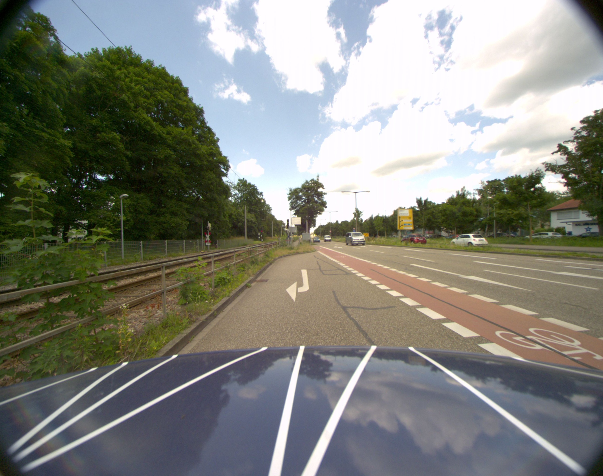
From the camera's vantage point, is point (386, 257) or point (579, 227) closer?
point (386, 257)

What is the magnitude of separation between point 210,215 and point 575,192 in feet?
147

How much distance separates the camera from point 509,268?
28.9 feet

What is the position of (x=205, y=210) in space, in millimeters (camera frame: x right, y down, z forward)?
(-12130, -3781, 26495)

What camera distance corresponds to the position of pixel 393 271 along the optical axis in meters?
9.13

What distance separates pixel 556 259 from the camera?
10590 mm

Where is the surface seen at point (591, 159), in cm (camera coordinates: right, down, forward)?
(3192, -894, 2344)

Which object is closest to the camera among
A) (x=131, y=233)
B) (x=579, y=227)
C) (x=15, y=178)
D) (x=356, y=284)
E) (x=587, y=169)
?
(x=356, y=284)

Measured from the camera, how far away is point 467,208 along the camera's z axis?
105 ft

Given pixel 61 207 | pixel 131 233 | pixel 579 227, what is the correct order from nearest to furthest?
pixel 61 207 < pixel 131 233 < pixel 579 227

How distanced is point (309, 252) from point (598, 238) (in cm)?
3057

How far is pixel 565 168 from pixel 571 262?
2815cm

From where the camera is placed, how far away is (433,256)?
1413 cm

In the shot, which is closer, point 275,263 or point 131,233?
point 275,263

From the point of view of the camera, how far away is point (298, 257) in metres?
16.6

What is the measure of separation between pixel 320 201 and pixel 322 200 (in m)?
0.32

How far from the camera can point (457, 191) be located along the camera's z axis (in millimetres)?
43071

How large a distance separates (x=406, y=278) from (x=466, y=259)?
7052 millimetres

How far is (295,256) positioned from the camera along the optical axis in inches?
677

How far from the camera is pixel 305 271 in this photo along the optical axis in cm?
1027

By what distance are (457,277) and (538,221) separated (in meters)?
82.9

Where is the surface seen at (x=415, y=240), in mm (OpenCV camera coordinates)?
(14255, 77, 26718)

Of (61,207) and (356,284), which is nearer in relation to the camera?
(356,284)
